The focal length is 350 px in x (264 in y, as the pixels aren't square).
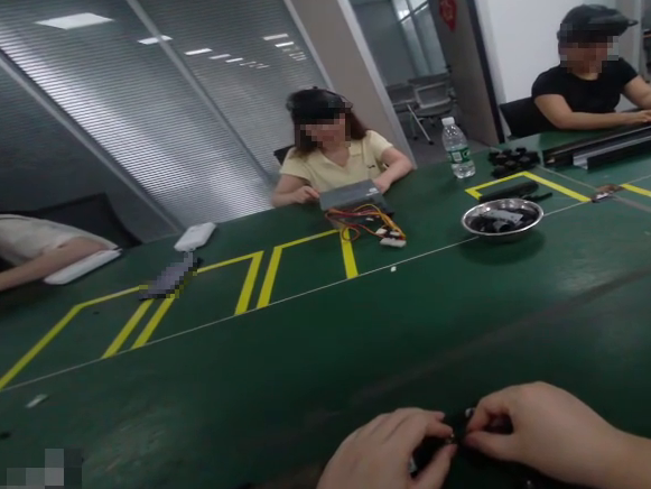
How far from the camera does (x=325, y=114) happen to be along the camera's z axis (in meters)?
1.24

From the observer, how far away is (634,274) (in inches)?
15.81

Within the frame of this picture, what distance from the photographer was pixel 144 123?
12.979ft

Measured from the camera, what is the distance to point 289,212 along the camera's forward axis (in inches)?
50.32

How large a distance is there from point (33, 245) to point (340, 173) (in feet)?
3.16

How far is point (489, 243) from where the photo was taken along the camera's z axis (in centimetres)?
62.4

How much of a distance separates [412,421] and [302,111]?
1.21m

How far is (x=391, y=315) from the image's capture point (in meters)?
0.55

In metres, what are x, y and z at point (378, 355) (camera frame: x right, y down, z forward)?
(0.074, 0.196, 0.499)

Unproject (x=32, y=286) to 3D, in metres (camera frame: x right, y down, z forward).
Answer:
(-0.770, 0.137, 1.353)

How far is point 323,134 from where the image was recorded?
4.208 feet

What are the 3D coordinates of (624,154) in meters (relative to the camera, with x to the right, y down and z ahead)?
(0.737, -0.295, 0.668)

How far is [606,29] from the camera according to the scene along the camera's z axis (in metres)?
0.76

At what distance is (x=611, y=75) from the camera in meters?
0.96

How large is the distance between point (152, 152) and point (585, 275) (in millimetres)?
4184

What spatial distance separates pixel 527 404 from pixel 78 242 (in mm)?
1470
